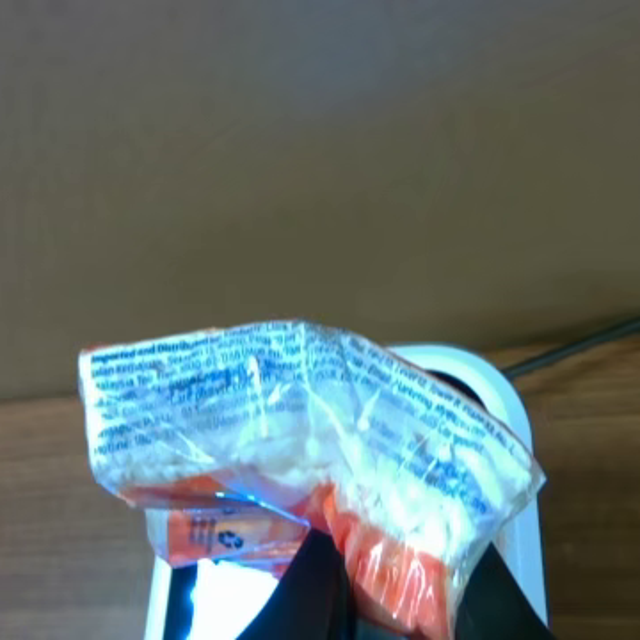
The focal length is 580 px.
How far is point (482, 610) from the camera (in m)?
0.06
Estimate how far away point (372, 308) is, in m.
0.23
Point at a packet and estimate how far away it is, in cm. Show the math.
Pixel: (271, 415)
Endpoints: (81, 387), (502, 524)
Size in the image = sqrt((502 - 81)^2 + (524 - 387)^2) = 443 px
Physical size ≈ 6.3 cm
Depth = focal length * physical size / size in the image = 580 * 6.3 / 443 = 8.2 cm
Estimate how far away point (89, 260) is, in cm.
21.3
